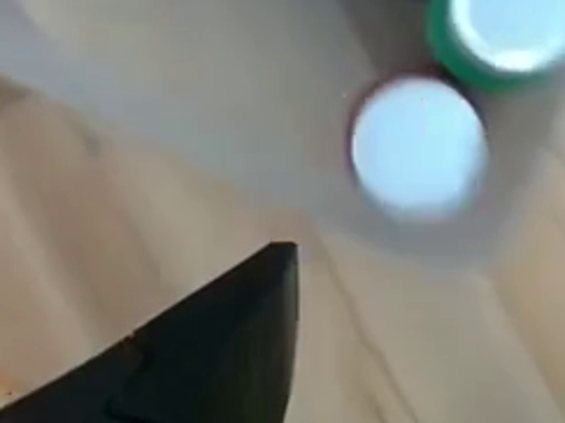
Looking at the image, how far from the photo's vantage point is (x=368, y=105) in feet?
0.481

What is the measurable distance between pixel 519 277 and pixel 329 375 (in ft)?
0.235

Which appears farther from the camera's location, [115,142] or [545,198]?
[115,142]

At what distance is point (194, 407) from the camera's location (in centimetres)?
6.8

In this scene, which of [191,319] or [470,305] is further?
[470,305]

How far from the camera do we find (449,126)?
0.472 feet

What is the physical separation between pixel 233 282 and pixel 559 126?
0.176 m

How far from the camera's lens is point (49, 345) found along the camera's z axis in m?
0.273

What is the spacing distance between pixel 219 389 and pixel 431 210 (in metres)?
0.084

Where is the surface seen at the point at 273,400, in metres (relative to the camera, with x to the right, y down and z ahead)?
(-0.001, 0.023, 0.094)

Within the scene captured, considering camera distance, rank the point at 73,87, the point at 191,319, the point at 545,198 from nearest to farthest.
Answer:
the point at 191,319, the point at 545,198, the point at 73,87

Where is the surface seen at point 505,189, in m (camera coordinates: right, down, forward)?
(0.074, -0.007, 0.242)

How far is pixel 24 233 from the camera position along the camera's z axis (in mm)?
269

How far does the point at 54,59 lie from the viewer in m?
0.260

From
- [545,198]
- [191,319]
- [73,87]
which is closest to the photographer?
[191,319]

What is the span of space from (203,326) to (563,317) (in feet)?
0.635

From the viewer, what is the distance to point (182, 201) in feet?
0.850

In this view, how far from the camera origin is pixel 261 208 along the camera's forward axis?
0.837 feet

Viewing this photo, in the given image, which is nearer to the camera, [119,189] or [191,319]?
[191,319]

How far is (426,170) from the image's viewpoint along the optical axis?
0.146 meters

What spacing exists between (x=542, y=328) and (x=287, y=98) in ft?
0.375

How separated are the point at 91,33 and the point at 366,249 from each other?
116mm

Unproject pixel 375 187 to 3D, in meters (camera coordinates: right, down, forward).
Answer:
(0.019, -0.005, 0.148)
